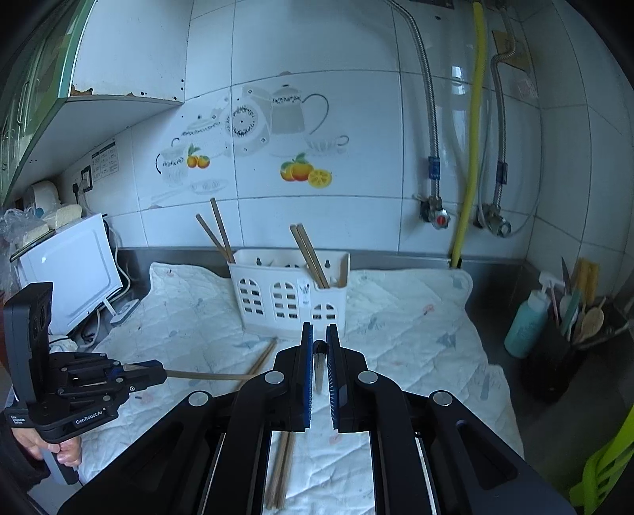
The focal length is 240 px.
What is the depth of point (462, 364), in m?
0.324
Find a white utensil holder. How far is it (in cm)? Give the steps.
Pixel: (278, 296)
Edge pixels: (288, 338), (289, 249)
Size in pixels = √((289 - 288)² + (338 - 249)²) = 89 px
True size ≈ 15.6 cm
Distance from the camera = focal length · true size / size in pixels = 240 · 15.6 / 89 = 42.1 cm
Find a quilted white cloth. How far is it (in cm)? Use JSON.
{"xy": [410, 326], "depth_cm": 43.2}
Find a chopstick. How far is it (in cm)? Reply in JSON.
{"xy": [214, 206], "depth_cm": 33.4}
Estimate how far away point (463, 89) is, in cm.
30.1
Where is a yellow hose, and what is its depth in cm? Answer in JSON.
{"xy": [474, 168], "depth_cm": 33.8}
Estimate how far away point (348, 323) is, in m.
0.452
